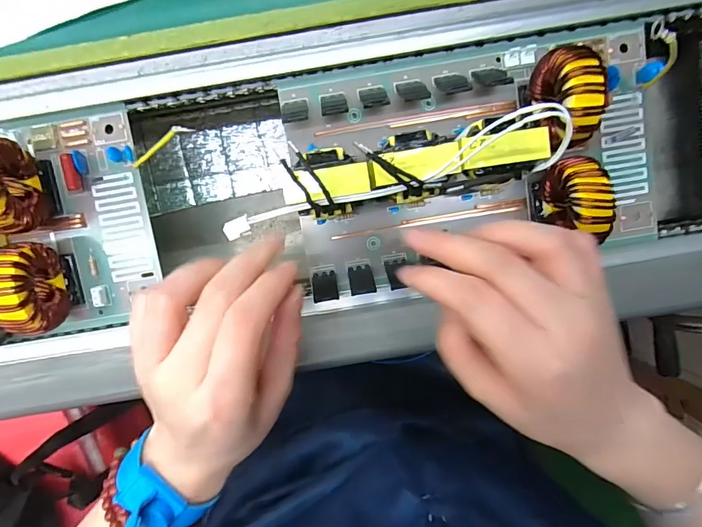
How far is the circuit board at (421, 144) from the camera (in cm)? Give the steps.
Edge pixels: (224, 225), (646, 155)
Actual size ≈ 24.2 cm
Apparent size = √((646 - 224)² + (225 - 155)²) = 428 px
Focal length ≈ 430 px
Depth = focal length · actual size / apparent size = 430 · 24.2 / 428 = 24.3 cm
